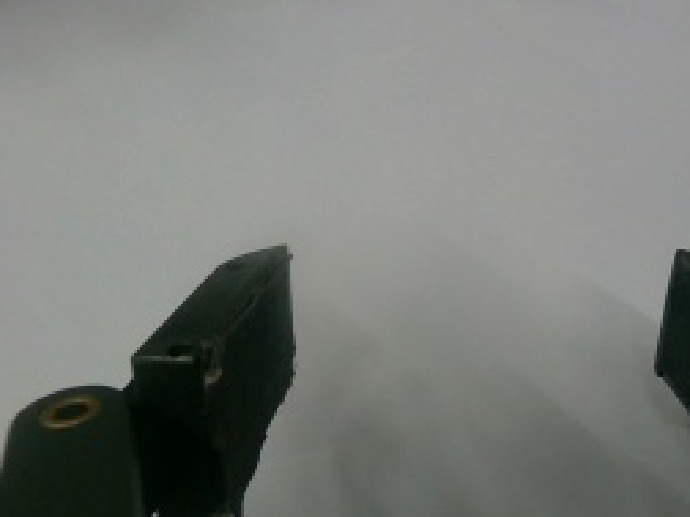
Operator: Roughly how far is the point at (324, 515) from the point at (61, 149) in the actual scene?
A) 0.661 m
B) 0.063 m
C) 0.138 m
D) 0.302 m
Robot: C
Operator: Estimate the real-world distance between the point at (628, 351) and the point at (182, 482).
A) 0.064 m
B) 0.158 m
C) 0.041 m
D) 0.100 m
Robot: D
Operator: I need to know which of the point at (628, 351) and the point at (61, 149) is farther from the camera.
A) the point at (628, 351)
B) the point at (61, 149)
Robot: B
Operator: Give the depth of the point at (182, 482) relative to the camera.
A) 0.073 m
B) 0.174 m
C) 0.047 m
D) 0.113 m
Robot: A
Operator: closer to camera: the point at (324, 515) or the point at (516, 105)?
A) the point at (516, 105)
B) the point at (324, 515)
Robot: B
